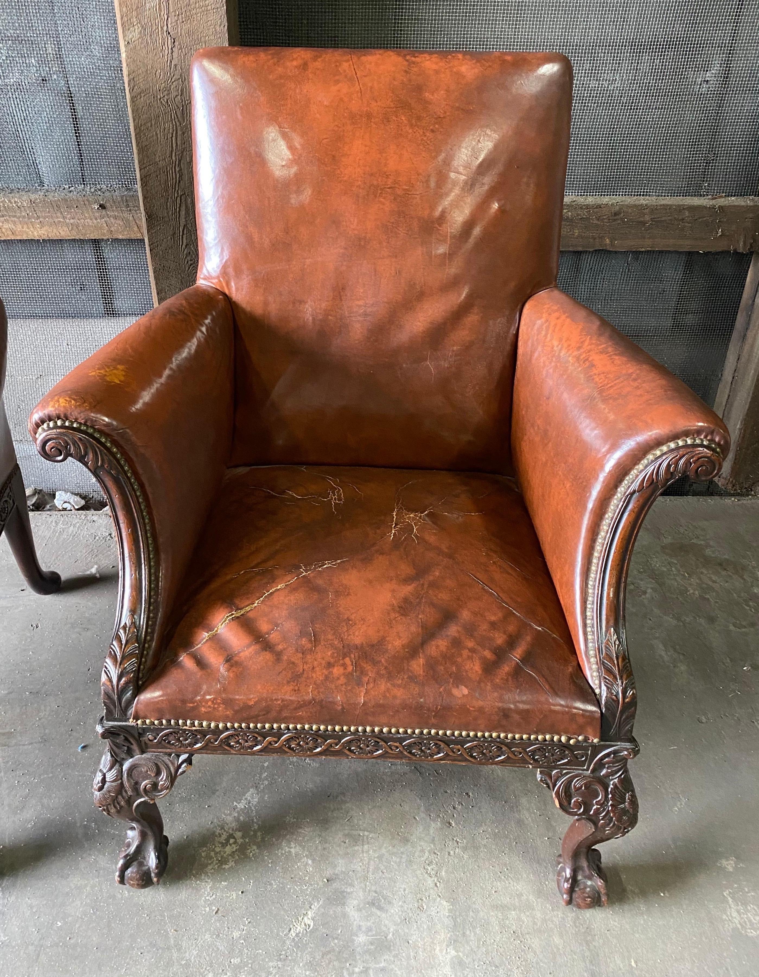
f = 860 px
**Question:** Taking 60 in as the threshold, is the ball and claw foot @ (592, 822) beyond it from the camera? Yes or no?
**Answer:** no

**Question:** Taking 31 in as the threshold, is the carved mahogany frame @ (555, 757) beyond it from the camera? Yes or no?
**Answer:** yes

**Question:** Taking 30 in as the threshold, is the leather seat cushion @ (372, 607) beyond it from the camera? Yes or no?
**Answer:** yes

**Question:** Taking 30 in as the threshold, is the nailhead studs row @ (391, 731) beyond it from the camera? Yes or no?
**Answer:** yes

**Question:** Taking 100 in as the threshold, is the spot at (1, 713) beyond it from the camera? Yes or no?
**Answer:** no

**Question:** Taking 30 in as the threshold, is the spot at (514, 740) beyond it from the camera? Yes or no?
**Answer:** yes

